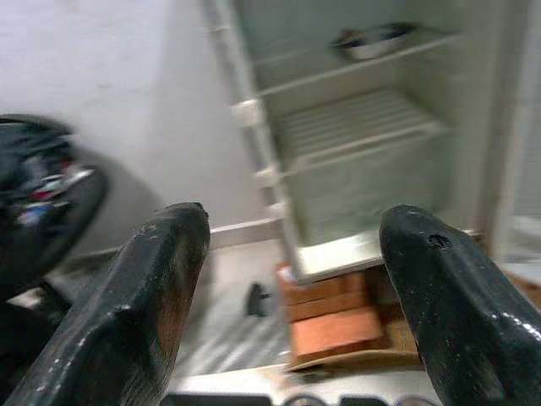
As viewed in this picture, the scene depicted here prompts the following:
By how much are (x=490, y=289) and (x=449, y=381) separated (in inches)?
0.82

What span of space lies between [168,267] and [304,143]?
0.734 metres

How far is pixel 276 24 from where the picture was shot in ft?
2.695

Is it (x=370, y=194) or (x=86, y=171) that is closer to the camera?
(x=370, y=194)

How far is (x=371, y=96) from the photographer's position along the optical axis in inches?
35.03

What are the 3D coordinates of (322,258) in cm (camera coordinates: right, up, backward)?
(11.7, -13.1, -81.7)

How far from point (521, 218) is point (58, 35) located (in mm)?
1128

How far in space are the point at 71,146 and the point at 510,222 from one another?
3.468 feet

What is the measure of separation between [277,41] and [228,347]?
31.96 inches

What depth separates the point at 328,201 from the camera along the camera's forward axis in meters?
0.803

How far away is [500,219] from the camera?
1.922ft

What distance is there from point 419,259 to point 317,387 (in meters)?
0.854

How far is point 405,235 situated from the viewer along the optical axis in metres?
0.084

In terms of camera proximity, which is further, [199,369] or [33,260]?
[199,369]

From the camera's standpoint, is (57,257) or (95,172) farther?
(95,172)

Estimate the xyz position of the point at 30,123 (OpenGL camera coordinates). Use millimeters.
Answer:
(-675, 220, -948)

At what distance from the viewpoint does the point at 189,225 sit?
0.085 m

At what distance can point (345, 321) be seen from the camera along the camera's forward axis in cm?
85.9

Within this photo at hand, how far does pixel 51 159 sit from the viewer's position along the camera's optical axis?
0.904 m

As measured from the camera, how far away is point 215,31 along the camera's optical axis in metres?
0.486

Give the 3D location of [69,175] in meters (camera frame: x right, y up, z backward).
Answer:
(-0.552, 0.075, -0.927)
